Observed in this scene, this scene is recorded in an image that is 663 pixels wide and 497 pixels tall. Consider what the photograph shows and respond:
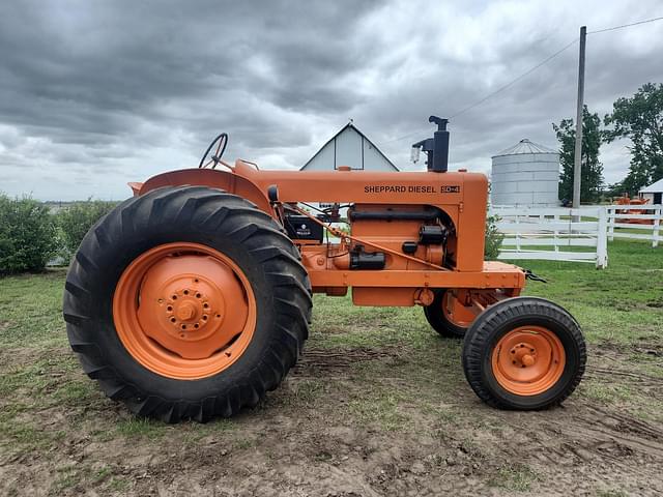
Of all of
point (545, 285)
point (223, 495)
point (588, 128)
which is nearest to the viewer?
point (223, 495)

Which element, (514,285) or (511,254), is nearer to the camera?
(514,285)

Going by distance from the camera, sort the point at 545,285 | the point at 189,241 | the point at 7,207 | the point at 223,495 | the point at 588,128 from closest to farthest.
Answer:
the point at 223,495
the point at 189,241
the point at 545,285
the point at 7,207
the point at 588,128

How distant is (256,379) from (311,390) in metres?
0.68

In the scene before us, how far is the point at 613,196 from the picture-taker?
150 ft

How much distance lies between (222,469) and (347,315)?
337 cm

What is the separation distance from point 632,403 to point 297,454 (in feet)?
7.95

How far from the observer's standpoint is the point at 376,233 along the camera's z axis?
12.3 feet

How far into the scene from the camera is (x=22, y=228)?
9.04 metres

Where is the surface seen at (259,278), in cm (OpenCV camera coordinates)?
(-45, 18, 283)

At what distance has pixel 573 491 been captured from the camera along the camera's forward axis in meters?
2.27

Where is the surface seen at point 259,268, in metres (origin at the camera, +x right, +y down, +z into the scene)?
(-0.45, 0.13, 2.82)

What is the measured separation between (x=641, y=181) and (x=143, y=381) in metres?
47.2

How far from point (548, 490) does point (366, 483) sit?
0.91 metres

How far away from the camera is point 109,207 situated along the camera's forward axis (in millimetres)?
10039

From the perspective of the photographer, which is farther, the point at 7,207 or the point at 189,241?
the point at 7,207

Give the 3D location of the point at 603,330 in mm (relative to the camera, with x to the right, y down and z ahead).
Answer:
(2951, 894, 4938)

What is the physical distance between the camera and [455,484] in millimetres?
2312

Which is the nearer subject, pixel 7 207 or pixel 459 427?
pixel 459 427

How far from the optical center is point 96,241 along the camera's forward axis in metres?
2.80

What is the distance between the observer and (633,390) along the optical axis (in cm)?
345

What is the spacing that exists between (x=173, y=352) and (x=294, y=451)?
42.4 inches

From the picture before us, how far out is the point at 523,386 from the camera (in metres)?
3.15
